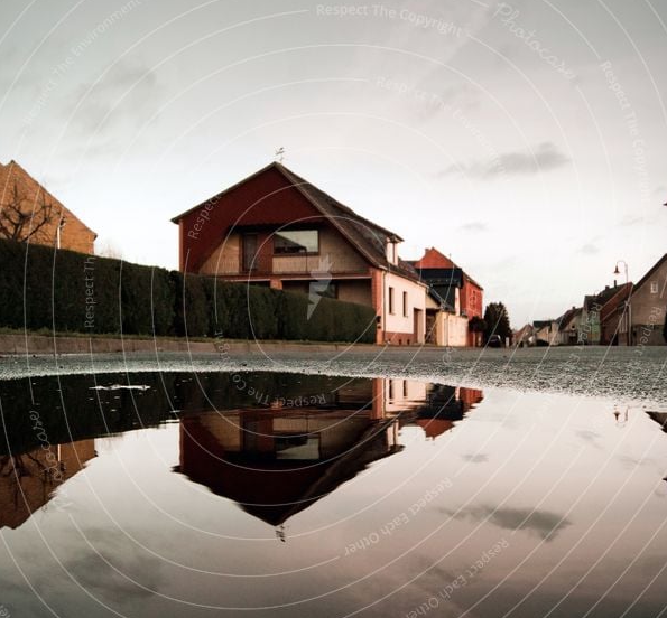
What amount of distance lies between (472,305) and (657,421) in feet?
243

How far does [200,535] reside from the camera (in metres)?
3.15

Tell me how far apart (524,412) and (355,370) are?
8.06 metres

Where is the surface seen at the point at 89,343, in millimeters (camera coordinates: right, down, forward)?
(-6180, 865, 18916)

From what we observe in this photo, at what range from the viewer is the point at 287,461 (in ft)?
16.2

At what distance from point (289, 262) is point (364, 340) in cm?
538

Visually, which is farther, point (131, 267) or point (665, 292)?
point (665, 292)

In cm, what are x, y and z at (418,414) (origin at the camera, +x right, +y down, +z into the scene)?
(85, 105, 749)

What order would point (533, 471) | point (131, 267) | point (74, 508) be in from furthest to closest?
point (131, 267)
point (533, 471)
point (74, 508)

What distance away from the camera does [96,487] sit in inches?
160

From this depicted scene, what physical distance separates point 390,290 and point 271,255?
24.6 feet

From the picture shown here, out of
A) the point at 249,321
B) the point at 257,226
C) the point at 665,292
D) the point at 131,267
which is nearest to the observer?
the point at 131,267

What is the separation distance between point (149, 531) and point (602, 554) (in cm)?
186

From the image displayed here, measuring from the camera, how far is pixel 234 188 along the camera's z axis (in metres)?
38.7

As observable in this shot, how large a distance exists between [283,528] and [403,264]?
4577 centimetres

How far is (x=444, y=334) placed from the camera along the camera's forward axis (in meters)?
58.4

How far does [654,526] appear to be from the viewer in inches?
128

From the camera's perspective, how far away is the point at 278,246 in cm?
3784

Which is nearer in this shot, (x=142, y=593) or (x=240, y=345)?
(x=142, y=593)

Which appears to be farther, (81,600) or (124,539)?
(124,539)

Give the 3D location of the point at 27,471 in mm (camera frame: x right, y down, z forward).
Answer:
(-1801, 960, 4386)

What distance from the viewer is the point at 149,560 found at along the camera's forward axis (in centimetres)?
283

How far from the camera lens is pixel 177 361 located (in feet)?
57.9
